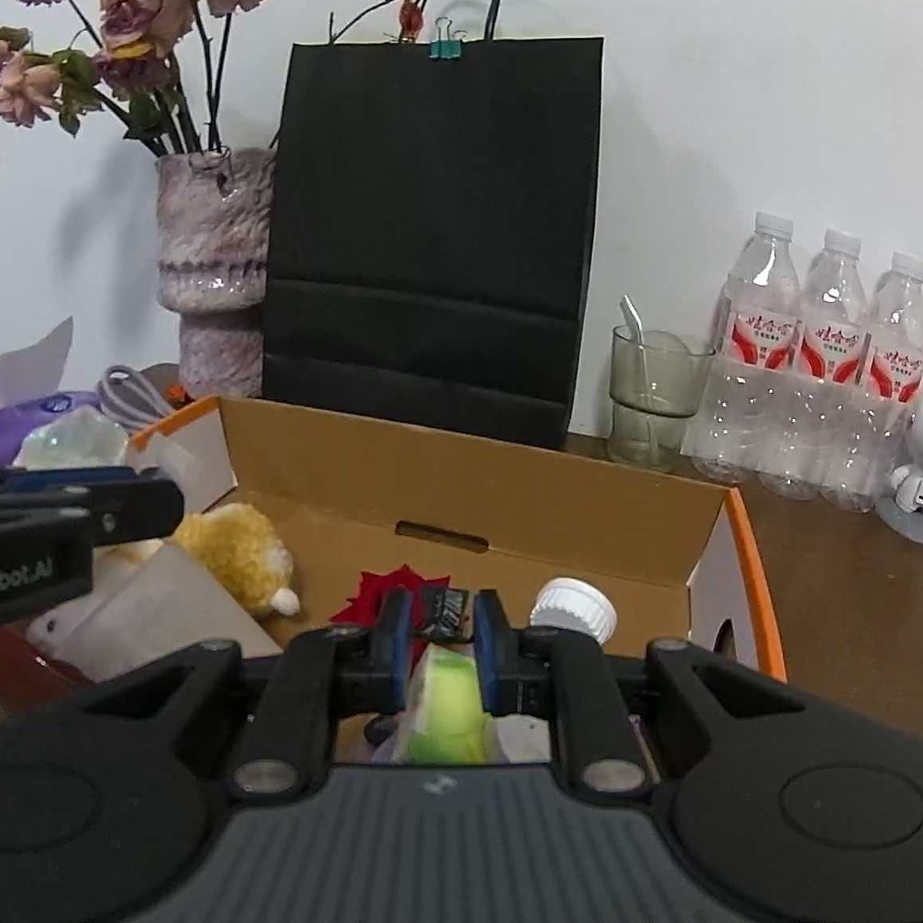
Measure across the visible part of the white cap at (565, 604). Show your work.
True size ≈ 4.0 cm
Edges: (537, 597), (617, 619)
Size in the image = √((617 − 537)² + (619 − 597)²) = 83 px
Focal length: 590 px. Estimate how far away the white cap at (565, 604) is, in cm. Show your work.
Distance = focal length × true size / size in the image = 590 × 4.0 / 83 = 28.4 cm
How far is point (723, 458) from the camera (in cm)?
46.9
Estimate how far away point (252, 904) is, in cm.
3.7
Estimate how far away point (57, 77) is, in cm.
34.8
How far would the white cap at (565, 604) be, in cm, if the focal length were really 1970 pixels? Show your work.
Distance = focal length × true size / size in the image = 1970 × 4.0 / 83 = 94.9 cm
